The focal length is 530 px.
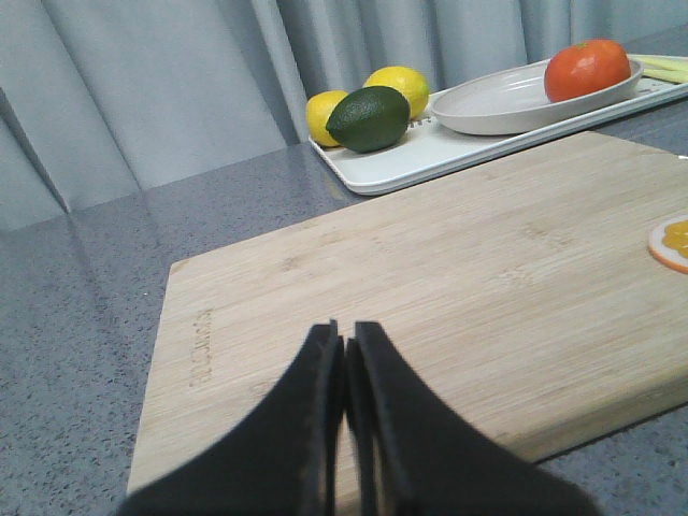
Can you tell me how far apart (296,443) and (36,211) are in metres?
0.676

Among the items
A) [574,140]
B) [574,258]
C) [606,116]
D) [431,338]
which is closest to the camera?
[431,338]

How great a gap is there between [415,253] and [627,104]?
280mm

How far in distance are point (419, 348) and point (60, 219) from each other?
0.557 m

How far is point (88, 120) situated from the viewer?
24.33 inches

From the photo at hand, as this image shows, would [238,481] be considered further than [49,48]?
No

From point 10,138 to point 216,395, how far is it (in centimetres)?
52.9

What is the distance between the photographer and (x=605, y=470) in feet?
0.547

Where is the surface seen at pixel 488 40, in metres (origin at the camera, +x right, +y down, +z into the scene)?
(0.194, -0.262, 0.717)

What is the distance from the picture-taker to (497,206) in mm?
326

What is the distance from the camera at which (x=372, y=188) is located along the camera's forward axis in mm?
432

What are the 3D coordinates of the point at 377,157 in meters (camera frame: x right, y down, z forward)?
(0.033, -0.077, 0.529)

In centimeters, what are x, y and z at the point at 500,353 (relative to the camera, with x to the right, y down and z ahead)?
(6.0, 4.6, 20.5)

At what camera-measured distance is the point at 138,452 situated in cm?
20.5

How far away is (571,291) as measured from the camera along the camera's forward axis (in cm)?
22.9

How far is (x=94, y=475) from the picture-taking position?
0.733 feet

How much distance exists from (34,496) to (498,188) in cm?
30.0

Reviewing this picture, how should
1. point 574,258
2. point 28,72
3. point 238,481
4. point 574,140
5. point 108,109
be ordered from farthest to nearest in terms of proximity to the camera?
point 108,109 → point 28,72 → point 574,140 → point 574,258 → point 238,481

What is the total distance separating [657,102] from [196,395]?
0.447m

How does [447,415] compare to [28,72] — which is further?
[28,72]

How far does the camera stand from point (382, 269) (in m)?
0.290

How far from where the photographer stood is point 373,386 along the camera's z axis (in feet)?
0.293

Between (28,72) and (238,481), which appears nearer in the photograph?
(238,481)
